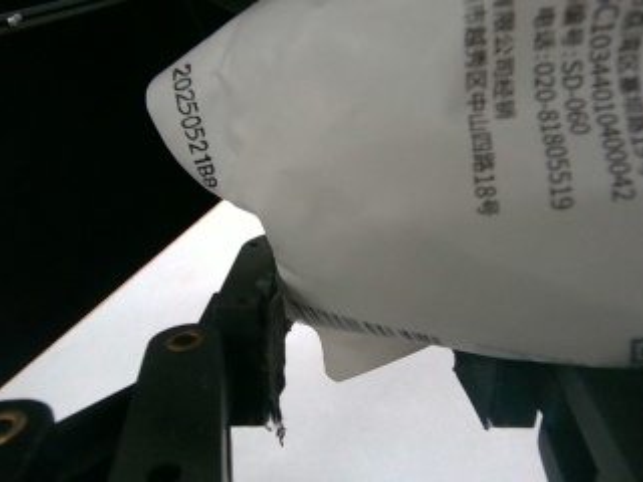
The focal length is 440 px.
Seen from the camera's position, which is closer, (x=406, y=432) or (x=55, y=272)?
(x=406, y=432)

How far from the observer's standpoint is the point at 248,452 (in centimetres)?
21.9

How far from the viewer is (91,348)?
363mm

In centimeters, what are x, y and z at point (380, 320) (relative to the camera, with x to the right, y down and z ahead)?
(1.0, 1.3, 7.4)

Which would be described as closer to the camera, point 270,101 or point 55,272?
point 270,101

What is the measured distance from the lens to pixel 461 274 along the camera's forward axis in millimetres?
63

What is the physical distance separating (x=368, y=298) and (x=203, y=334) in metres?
0.03

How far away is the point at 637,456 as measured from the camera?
0.05 meters

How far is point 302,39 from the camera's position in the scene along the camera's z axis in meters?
0.07

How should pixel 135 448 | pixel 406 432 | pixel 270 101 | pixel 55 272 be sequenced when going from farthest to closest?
pixel 55 272 > pixel 406 432 > pixel 270 101 > pixel 135 448

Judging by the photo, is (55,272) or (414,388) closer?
(414,388)

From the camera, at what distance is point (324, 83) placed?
0.224ft

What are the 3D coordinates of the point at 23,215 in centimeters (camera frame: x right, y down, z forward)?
(-57.1, -4.8, 83.6)

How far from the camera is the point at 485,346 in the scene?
67mm

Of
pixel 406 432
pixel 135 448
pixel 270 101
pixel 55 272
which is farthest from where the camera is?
pixel 55 272

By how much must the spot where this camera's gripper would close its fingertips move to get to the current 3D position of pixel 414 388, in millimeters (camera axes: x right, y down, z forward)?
(36, 65, 103)

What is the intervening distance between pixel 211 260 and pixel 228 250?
0.02 m

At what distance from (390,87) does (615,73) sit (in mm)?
29

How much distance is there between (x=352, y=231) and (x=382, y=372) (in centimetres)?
17.9

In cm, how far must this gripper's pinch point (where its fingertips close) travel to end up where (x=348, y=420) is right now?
13.0

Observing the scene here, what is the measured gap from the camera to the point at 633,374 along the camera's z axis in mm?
62

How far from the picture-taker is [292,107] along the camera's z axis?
0.07 metres

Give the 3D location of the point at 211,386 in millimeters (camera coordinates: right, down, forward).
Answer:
(-16, 21, 62)

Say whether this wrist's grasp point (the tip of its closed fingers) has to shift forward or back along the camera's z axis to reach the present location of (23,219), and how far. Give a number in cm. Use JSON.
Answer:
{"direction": "forward", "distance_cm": 72.4}

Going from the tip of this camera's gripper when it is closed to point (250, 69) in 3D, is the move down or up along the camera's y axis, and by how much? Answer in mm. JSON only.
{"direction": "up", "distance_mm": 39}

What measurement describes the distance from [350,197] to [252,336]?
0.102 feet

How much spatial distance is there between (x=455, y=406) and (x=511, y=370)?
5.48 inches
